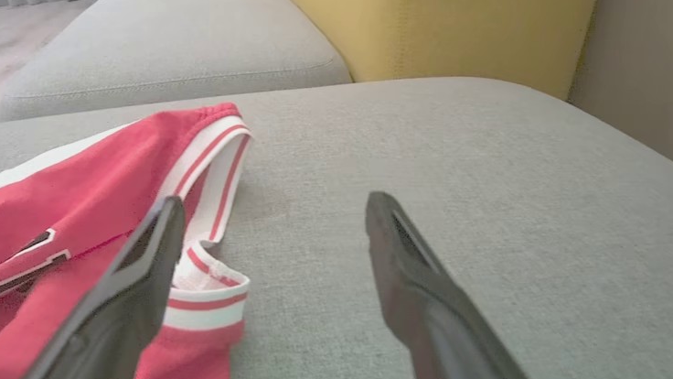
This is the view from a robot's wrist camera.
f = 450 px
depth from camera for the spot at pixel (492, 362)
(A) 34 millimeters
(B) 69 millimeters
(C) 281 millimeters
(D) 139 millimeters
B
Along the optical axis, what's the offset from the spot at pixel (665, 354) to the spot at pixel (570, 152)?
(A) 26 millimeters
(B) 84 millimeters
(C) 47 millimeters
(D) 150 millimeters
D
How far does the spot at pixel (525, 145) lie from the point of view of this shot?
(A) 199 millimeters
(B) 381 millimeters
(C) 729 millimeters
B
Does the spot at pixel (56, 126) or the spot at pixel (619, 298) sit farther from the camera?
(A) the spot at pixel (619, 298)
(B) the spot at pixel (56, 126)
B
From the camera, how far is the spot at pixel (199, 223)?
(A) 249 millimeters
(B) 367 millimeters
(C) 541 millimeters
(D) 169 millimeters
A
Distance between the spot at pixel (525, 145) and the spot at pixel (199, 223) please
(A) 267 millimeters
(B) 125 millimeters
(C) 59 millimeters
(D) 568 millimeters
A
